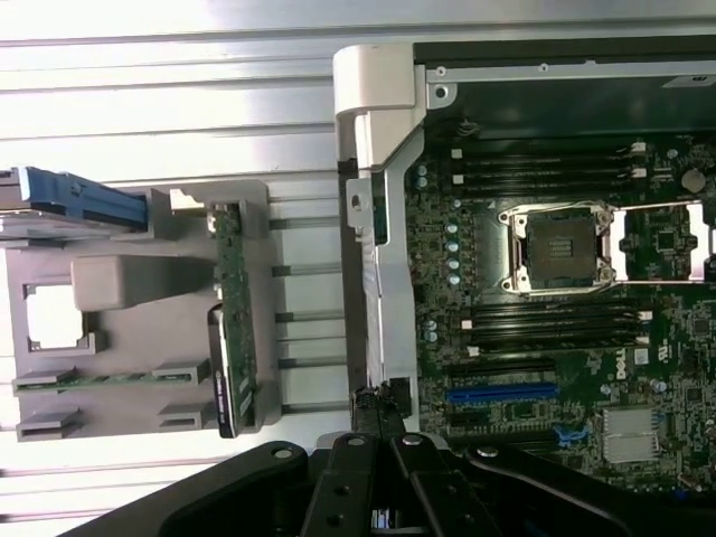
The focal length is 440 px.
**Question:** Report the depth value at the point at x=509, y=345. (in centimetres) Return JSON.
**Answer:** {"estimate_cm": 36.2}

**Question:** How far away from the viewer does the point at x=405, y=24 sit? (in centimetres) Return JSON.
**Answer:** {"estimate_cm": 37.1}

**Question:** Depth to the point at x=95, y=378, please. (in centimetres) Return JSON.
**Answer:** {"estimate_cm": 35.5}

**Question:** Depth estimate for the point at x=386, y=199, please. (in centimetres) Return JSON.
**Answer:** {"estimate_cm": 22.3}

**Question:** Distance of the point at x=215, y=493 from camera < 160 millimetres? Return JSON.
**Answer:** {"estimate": true}

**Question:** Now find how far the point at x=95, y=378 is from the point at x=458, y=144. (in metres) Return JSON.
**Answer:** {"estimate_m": 0.349}

